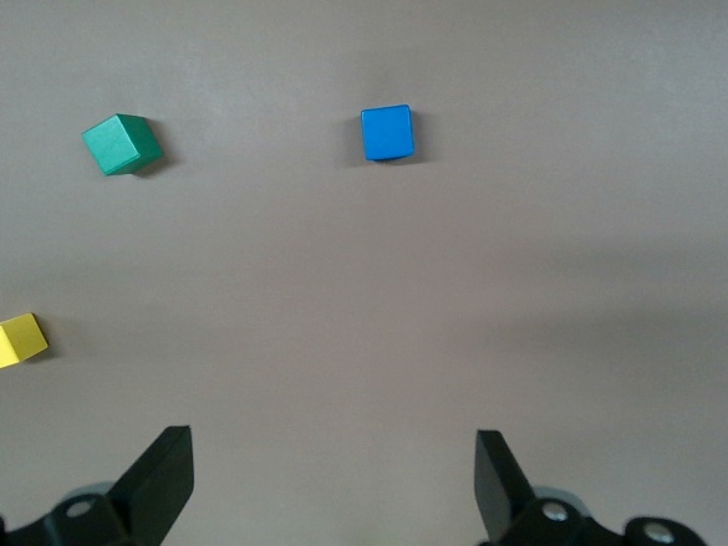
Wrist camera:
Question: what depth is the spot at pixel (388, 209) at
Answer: I'd estimate 54.4cm.

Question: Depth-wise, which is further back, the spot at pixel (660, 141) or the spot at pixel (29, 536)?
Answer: The spot at pixel (660, 141).

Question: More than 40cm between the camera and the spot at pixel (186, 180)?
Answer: yes

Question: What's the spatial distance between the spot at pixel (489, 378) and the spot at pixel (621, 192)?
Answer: Approximately 25.9cm.

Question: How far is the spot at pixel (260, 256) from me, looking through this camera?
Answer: Maybe 57.1cm.

